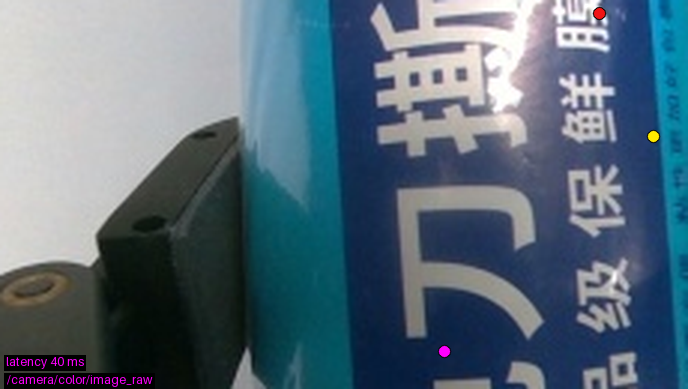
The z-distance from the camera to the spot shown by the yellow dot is 7.4 centimetres.
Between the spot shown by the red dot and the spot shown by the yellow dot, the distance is 1.6 centimetres.
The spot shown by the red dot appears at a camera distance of 7.4 centimetres.
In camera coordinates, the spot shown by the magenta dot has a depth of 7.1 centimetres.
